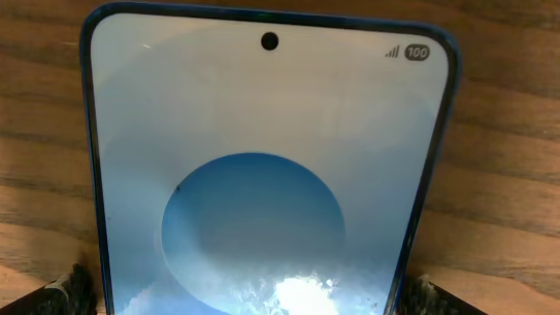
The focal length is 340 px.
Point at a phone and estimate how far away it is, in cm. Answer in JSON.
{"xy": [268, 113], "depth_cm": 7.1}
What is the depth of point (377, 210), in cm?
7.8
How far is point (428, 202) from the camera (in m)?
0.084
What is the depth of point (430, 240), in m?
0.088
